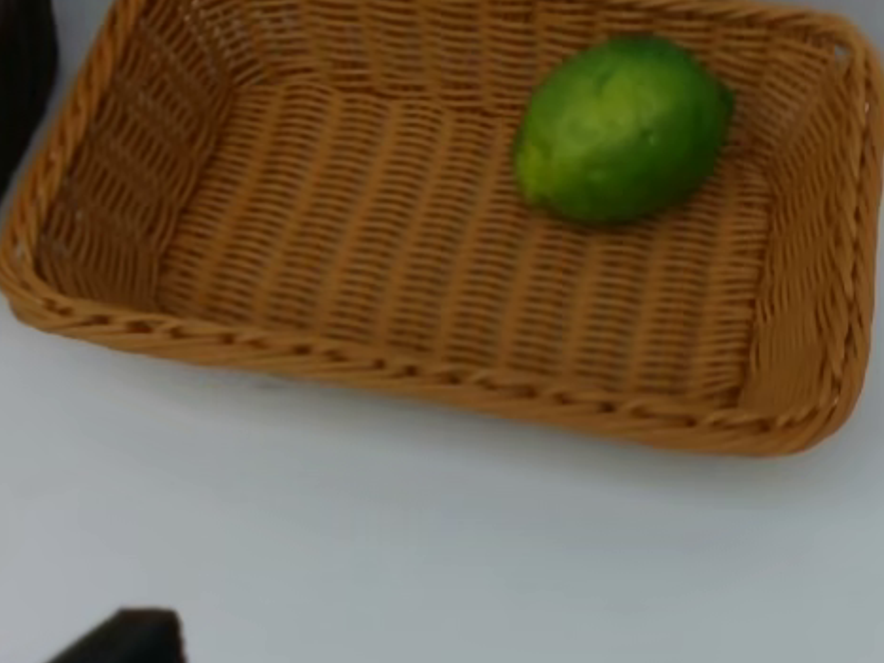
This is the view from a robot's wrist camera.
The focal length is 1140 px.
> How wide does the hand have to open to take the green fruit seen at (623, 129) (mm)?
80 mm
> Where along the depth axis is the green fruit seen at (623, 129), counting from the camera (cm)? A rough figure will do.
44 cm
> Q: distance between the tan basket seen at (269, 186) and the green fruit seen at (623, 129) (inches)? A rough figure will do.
6 in
